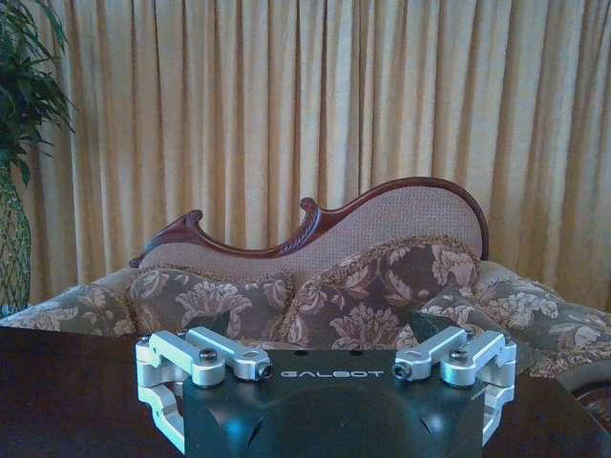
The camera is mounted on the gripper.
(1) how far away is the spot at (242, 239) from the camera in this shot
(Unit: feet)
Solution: 7.9
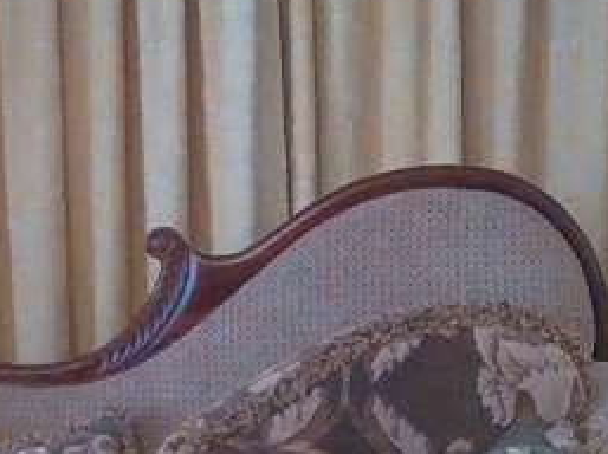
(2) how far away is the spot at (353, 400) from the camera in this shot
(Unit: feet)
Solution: 4.8
